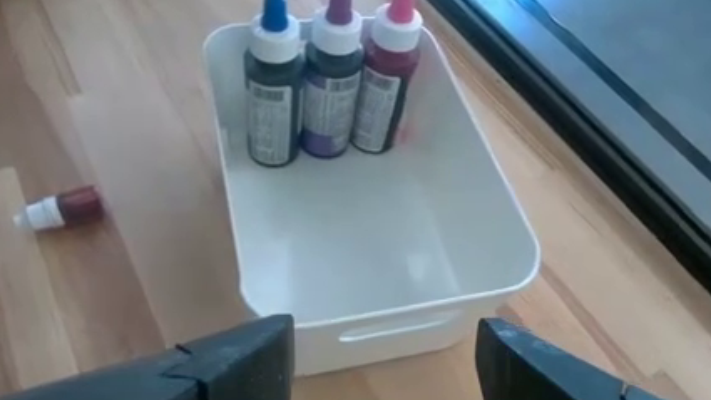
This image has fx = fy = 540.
1. Quick check: is the hand left or right of the blue-capped bottle @ x=273, y=54 in the frame? Answer in JSON.
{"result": "right"}
2. Considering the location of the pink-capped bottle @ x=392, y=52, what displacement along the camera's left/right, up/down and forward/back would the blue-capped bottle @ x=273, y=54 need to reach it? Give it in mm. A rough figure will do. Use signs: + is right and up and forward. Answer in JSON.
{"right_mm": 66, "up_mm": 9, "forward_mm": 22}
3. Left or right: which lateral move takes the gripper away from the purple-capped bottle @ x=333, y=49? Answer in JSON.
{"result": "right"}
4. To steer the gripper away from the purple-capped bottle @ x=333, y=49, which vertical direction in the image is correct? Answer in JSON.
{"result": "down"}
